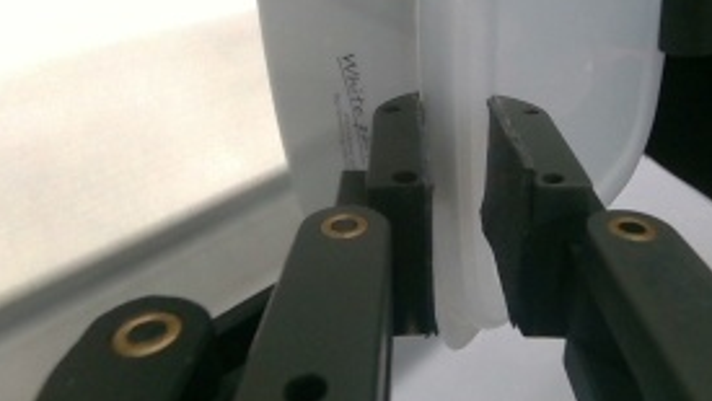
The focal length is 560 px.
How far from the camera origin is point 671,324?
57mm

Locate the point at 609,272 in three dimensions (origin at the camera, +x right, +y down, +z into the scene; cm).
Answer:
(3.1, 0.9, 6.6)

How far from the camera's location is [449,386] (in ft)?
1.22

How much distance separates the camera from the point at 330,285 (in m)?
0.07

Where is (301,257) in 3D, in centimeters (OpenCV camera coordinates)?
(-0.7, 0.7, 7.3)

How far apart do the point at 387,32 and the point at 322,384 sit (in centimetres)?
9.9

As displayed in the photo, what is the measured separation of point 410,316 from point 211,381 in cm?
3.2

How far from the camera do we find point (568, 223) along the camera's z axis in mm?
81

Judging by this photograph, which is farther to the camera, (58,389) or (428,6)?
(428,6)

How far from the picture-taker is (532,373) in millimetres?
388

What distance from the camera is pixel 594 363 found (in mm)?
78

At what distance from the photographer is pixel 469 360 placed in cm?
38.5

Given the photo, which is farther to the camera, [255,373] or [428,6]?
[428,6]

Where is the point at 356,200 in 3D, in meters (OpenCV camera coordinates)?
(0.000, 0.000, 0.087)

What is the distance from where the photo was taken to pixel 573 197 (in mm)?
79

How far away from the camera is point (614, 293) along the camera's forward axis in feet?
0.21

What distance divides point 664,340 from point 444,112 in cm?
7.3

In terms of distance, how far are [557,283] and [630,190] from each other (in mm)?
507

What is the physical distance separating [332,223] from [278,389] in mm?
29

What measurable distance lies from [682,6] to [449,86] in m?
0.11
